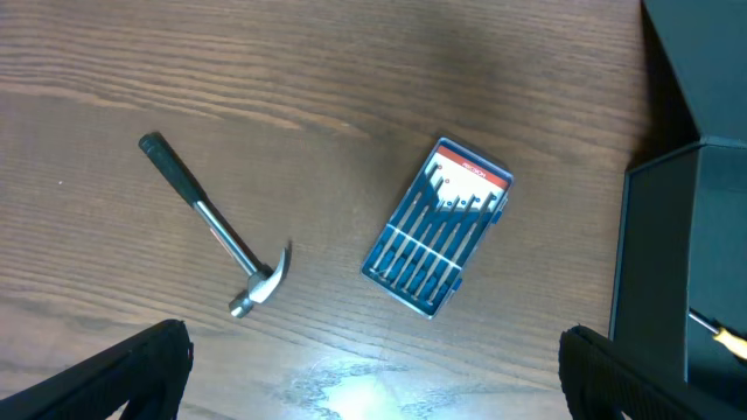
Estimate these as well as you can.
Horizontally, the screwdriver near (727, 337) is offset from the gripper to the right.
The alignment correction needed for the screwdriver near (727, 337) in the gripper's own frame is 257 mm to the right and 132 mm down.
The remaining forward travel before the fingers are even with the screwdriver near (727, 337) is 135 mm.
